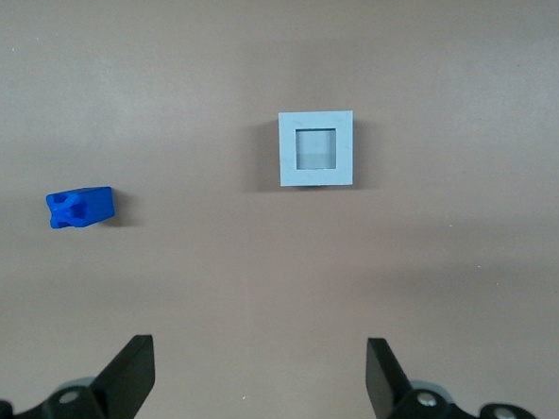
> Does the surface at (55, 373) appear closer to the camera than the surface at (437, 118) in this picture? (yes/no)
no
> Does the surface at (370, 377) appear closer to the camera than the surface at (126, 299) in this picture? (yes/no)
yes
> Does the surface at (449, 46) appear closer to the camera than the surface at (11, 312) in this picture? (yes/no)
yes
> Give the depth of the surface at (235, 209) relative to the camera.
546 mm
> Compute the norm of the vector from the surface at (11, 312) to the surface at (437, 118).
724 mm
